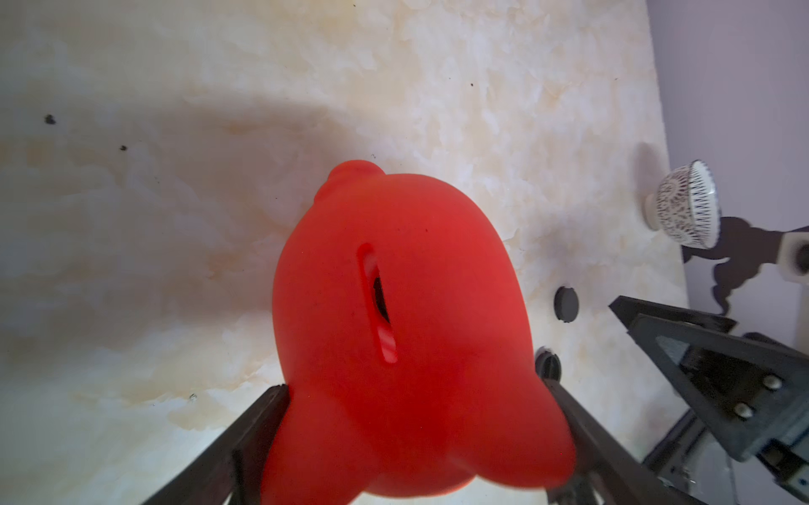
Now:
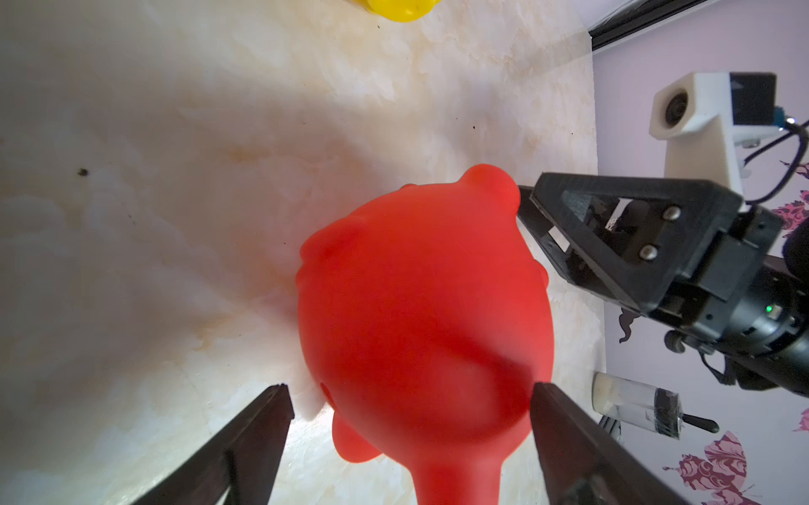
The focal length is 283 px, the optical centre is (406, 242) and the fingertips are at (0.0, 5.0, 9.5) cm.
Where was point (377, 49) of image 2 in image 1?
[354, 25]
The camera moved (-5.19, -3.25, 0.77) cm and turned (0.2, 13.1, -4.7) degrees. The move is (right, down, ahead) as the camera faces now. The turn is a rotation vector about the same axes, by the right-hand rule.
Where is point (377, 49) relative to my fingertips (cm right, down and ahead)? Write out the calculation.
In image 1: (354, 25)
Lens distortion: small
Without the rotation = (354, 25) rotated by (-0.2, -13.1, 4.7) degrees = (303, 6)
Parallax in x = 303 - 377 = -74 px
Pixels from centre = 303 - 406 = -103 px
Depth = (focal length * move right - pixels from centre * move ahead) / parallax = (283 * (-5.19) - (-103) * 0.77) / (-74) = (-1468.77 - (-79.31)) / (-74) = -1389.46 / (-74) = 18.8 cm
Right of the camera ~ -2.0 cm
Down from the camera ~ -12.1 cm
From the fingertips = (right, down, depth) - fingertips = (-2.0, -12.1, 18.8) - (0.0, 5.0, 9.5) = (-2.0, -17.1, 9.3) cm
Is that point where the fingertips would close? no
